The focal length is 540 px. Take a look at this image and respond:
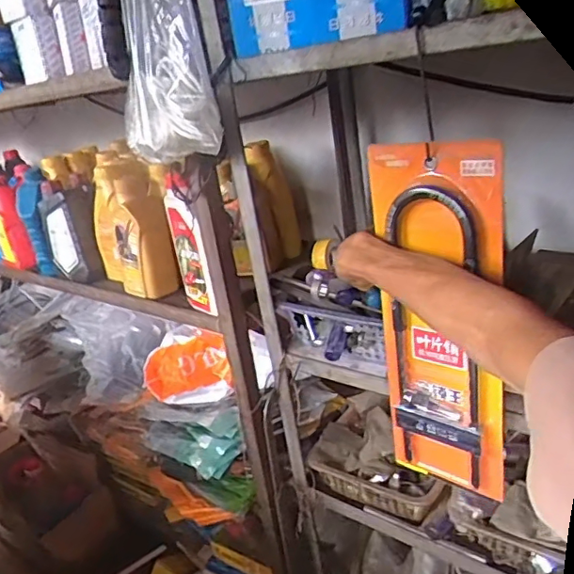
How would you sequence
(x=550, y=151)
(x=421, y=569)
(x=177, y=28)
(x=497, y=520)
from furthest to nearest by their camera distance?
1. (x=421, y=569)
2. (x=550, y=151)
3. (x=497, y=520)
4. (x=177, y=28)

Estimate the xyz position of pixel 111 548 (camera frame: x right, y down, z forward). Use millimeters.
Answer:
(-431, 641, 1321)

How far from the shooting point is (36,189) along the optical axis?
1.146 m

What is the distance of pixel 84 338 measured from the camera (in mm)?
1411

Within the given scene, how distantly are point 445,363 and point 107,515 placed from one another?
3.593ft

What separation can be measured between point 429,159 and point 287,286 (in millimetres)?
306

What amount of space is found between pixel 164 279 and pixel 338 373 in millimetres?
405

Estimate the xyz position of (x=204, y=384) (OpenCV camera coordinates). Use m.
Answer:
(-0.164, 0.195, 1.074)

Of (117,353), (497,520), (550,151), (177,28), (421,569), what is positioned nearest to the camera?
(177,28)

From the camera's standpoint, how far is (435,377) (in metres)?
0.644

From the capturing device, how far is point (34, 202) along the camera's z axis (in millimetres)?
1144

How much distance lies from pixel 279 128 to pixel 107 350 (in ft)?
2.091

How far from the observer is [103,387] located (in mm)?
1188

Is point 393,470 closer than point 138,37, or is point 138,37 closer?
point 138,37

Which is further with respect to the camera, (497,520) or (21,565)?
(21,565)

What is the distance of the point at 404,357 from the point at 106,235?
0.689 m

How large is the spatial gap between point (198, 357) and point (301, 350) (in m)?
0.343

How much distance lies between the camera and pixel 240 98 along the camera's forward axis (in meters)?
1.079

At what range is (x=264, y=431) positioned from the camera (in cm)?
88.7

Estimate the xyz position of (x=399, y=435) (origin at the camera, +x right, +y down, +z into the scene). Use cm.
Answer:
(14.7, 19.4, 70.3)

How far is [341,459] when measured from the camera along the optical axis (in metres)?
0.901

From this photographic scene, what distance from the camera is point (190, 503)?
0.984 m

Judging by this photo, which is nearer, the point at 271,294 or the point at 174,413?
the point at 271,294
